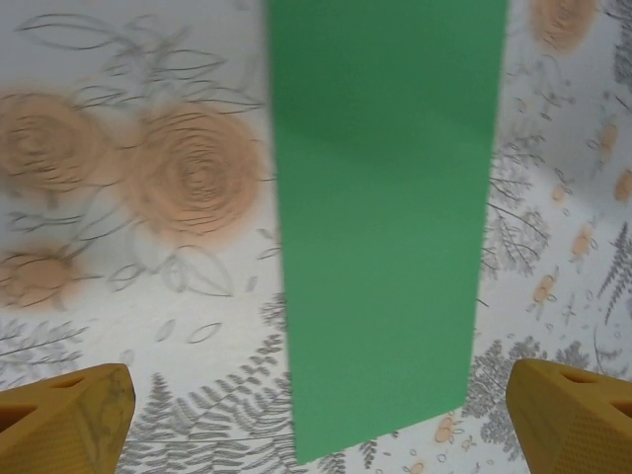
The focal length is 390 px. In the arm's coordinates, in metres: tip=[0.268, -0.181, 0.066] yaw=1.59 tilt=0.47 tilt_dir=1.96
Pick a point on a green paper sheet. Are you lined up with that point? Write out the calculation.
Green paper sheet: pixel (385, 86)
Where the gripper would land: (251, 292)
Gap right in the image ~ 0.054 m
Gap up in the image ~ 0.073 m
Image right, in the arm's axes = (cos(yaw), sin(yaw)) = (cos(1.59), sin(1.59)) = (-0.019, 1.000)
Image up, in the arm's axes = (-sin(yaw), cos(yaw)) = (-1.000, -0.019)
Move = gap right * image right + gap up * image up = 0.054 * (-0.019, 1.000) + 0.073 * (-1.000, -0.019) = (-0.074, 0.053) m
New position = tip + move = (0.268, -0.181) + (-0.074, 0.053) = (0.194, -0.128) m
Length of the move = sqrt((-0.074)**2 + 0.053**2) = 0.091 m
Lined up (within 0.02 m)? 0.091 >= 0.02, so no
